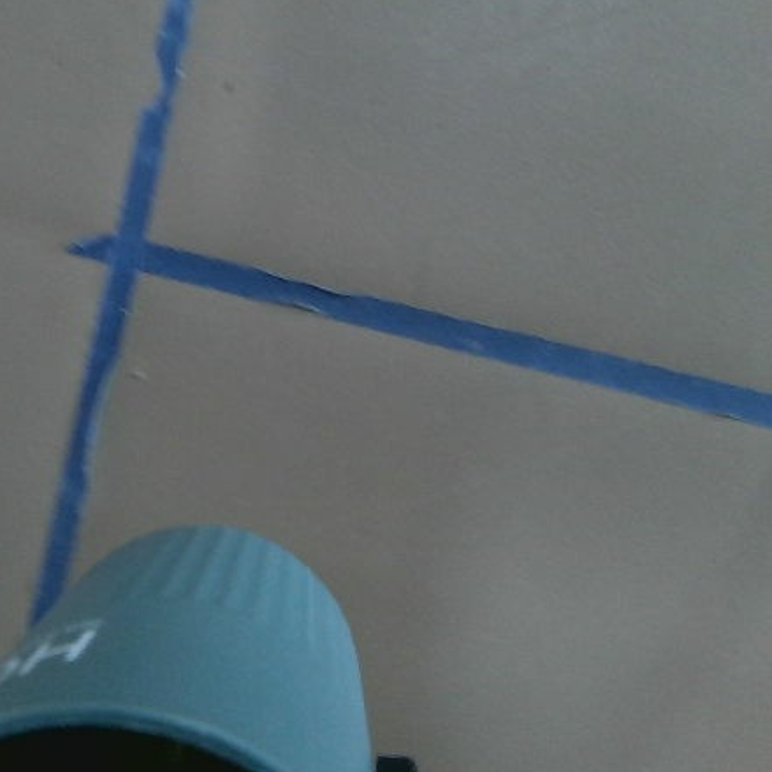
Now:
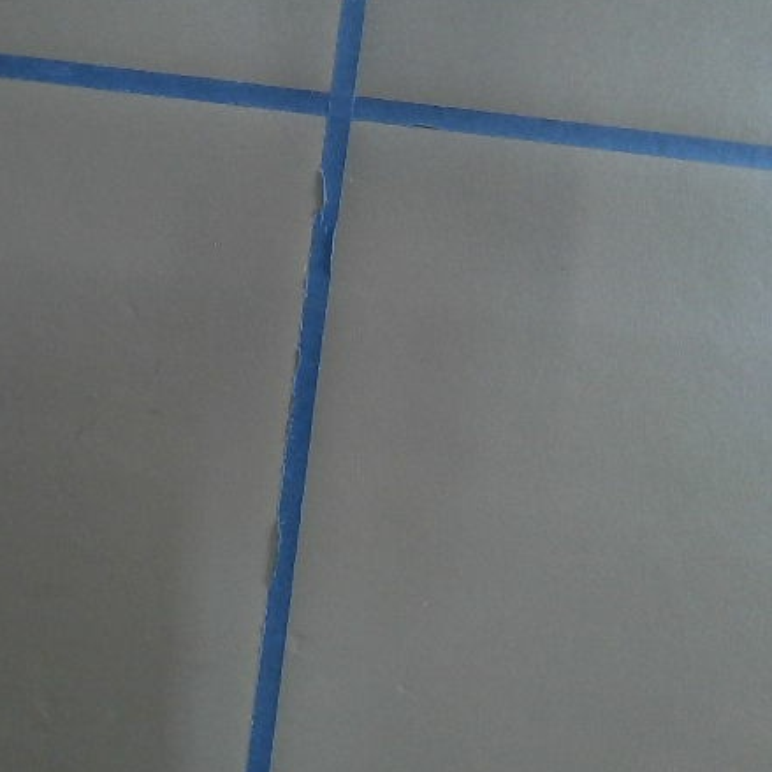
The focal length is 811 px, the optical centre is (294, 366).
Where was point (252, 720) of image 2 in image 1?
out of view
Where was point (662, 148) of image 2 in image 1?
out of view
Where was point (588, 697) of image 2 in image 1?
out of view
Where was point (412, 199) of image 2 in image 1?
out of view
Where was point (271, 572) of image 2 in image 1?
out of view
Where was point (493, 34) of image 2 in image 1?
out of view
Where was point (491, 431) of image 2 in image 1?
out of view
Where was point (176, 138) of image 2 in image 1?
out of view
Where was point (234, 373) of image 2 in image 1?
out of view
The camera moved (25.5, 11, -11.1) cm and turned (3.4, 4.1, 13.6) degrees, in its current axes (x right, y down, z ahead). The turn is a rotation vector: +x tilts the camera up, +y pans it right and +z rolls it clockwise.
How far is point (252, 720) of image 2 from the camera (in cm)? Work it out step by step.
In image 1: out of view, so can't triangulate
Estimated depth ≈ 35.7 cm
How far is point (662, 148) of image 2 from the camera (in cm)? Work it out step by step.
In image 1: out of view, so can't triangulate
Estimated depth ≈ 35.3 cm
